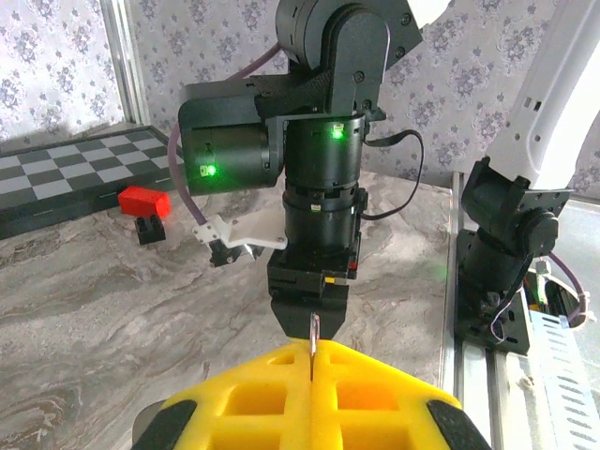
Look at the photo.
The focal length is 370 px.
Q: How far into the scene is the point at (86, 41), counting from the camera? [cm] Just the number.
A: 73.1
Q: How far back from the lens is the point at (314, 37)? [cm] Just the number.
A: 19.8
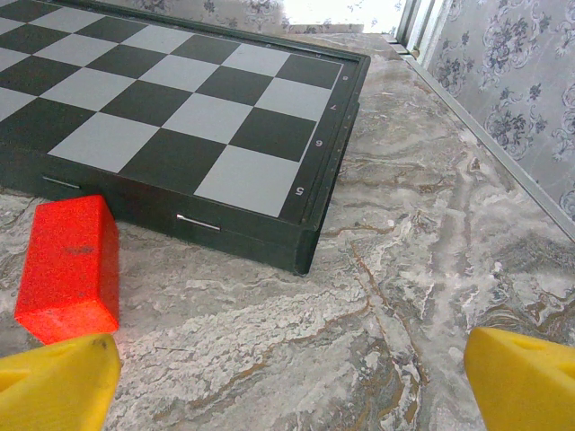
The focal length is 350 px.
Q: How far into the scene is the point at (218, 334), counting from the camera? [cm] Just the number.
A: 16.0
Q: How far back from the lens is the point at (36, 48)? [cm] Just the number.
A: 24.1
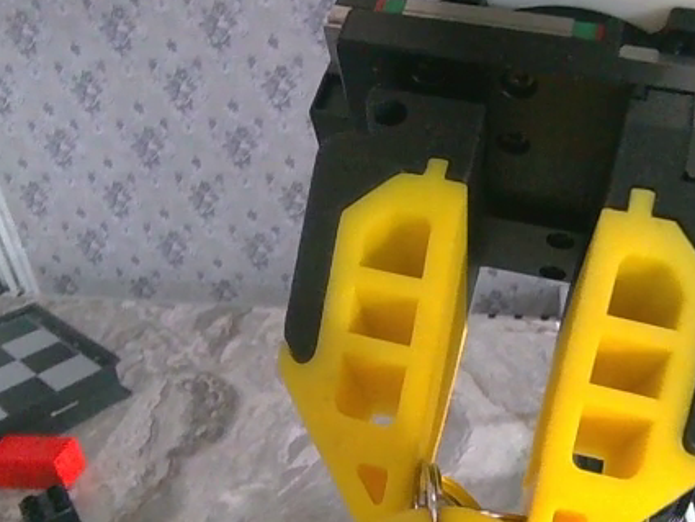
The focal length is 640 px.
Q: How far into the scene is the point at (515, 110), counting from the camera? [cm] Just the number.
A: 11.3
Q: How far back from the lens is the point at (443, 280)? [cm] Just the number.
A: 10.1
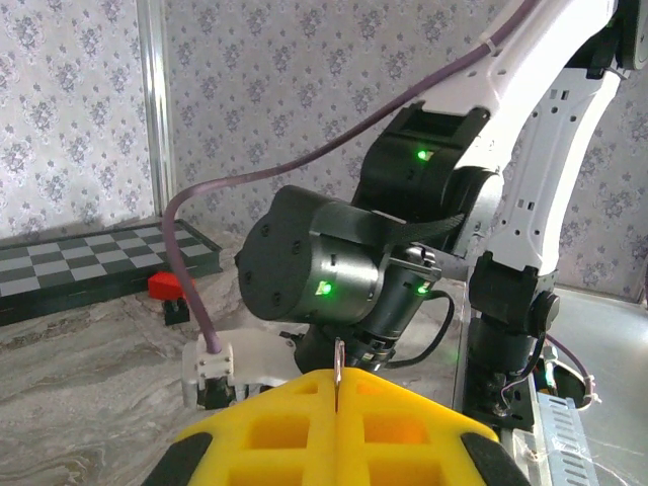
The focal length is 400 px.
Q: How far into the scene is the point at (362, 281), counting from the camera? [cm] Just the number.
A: 20.9
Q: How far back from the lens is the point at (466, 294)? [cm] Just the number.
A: 67.5
